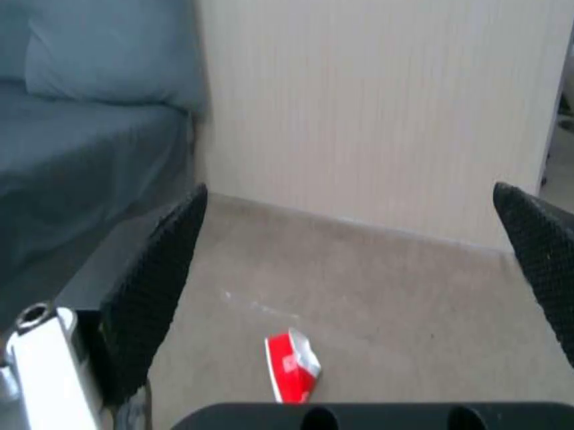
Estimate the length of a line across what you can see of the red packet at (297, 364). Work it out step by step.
Physical size ≈ 10.1 cm
Edge pixels: (269, 370), (318, 361)
Apparent size = √((318 − 269)² + (370 − 361)²) = 50 px
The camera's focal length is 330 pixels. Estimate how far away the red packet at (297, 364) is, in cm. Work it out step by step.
Distance from the camera = focal length × physical size / apparent size = 330 × 10.1 / 50 = 66.7 cm
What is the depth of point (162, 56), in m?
1.067
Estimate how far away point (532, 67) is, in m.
0.889
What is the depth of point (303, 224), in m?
1.181
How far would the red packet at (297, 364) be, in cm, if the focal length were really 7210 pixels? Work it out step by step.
Distance from the camera = focal length × physical size / apparent size = 7210 × 10.1 / 50 = 1456.4 cm
